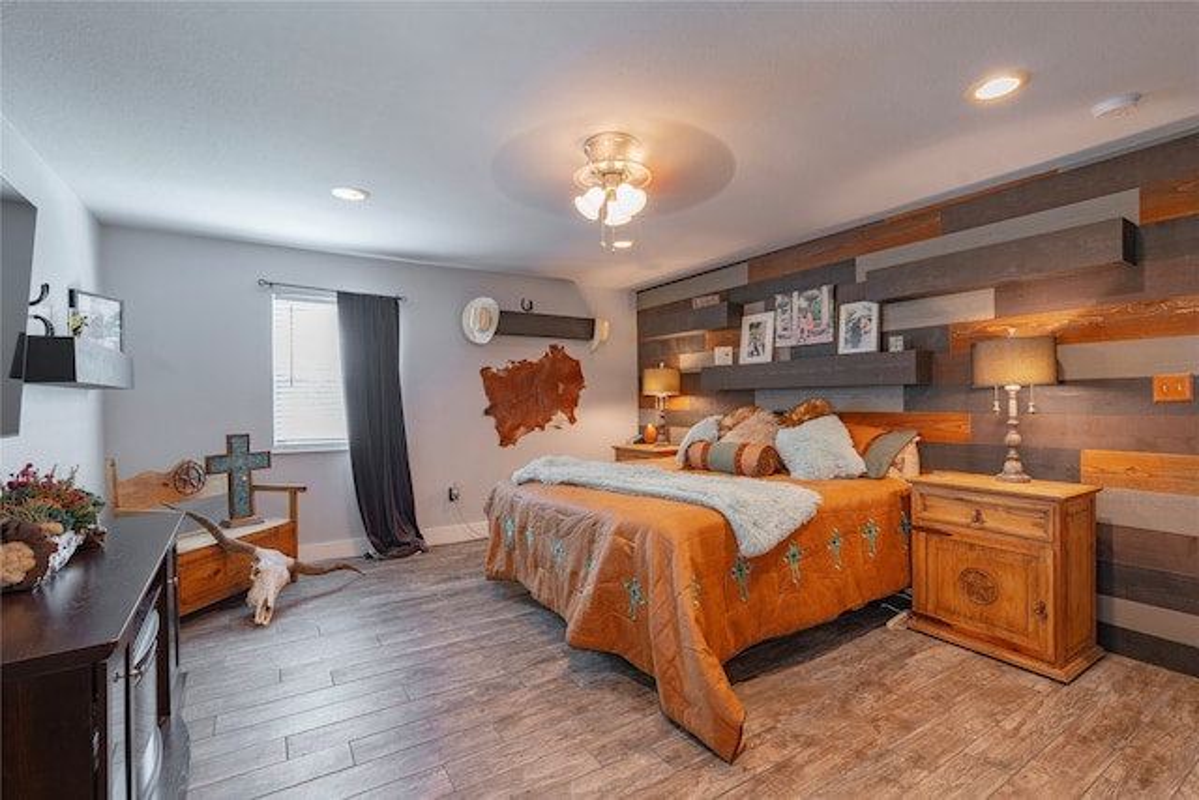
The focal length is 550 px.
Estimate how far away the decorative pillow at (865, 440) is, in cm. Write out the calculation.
Opposite edges: (847, 429), (889, 429)
Real size ≈ 26.2 cm
Size in the image = 889 − 847 = 42 px
Depth = focal length × real size ÷ size in the image = 550 × 26.2 ÷ 42 = 343.1 cm
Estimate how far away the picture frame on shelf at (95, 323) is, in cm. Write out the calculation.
Opposite edges: (69, 289), (121, 350)
Real size ≈ 44.0 cm
Size in the image = √((121 − 69)² + (350 − 289)²) = 80 px
Depth = focal length × real size ÷ size in the image = 550 × 44.0 ÷ 80 = 302.5 cm
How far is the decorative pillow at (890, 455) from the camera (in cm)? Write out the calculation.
Opposite edges: (905, 429), (868, 477)
Real size ≈ 35.8 cm
Size in the image = √((905 − 868)² + (477 − 429)²) = 61 px
Depth = focal length × real size ÷ size in the image = 550 × 35.8 ÷ 61 = 322.8 cm
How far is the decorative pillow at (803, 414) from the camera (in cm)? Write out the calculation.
Opposite edges: (779, 421), (831, 404)
Real size ≈ 37.4 cm
Size in the image = √((831 − 779)² + (421 − 404)²) = 55 px
Depth = focal length × real size ÷ size in the image = 550 × 37.4 ÷ 55 = 374.0 cm
